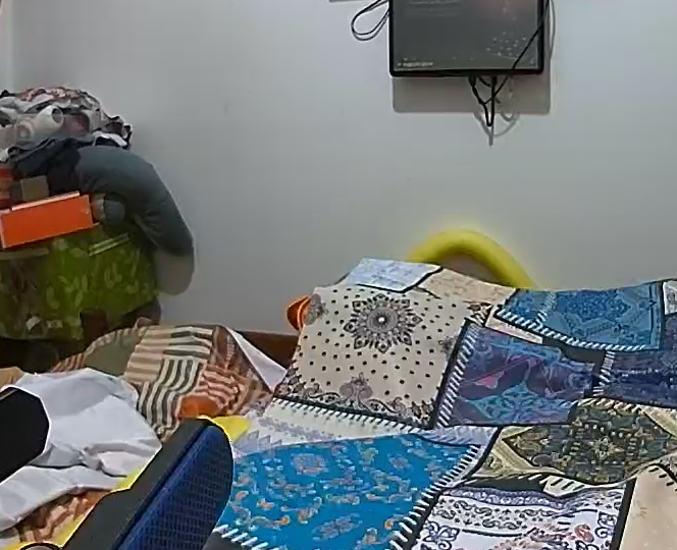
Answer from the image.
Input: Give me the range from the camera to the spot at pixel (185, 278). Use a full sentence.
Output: The depth of the spot at pixel (185, 278) is 6.7 feet.
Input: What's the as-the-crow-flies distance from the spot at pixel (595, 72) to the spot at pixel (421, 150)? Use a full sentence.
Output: The distance of the spot at pixel (595, 72) from the spot at pixel (421, 150) is about 1.7 feet.
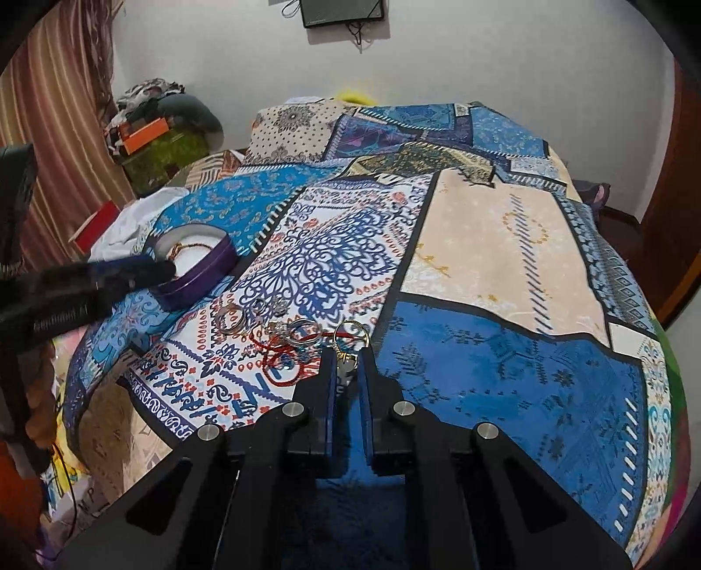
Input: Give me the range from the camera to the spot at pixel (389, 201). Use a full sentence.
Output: The depth of the spot at pixel (389, 201) is 0.7 feet.
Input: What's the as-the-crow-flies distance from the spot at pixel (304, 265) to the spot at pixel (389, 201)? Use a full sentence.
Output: The distance of the spot at pixel (304, 265) from the spot at pixel (389, 201) is about 0.3 feet.
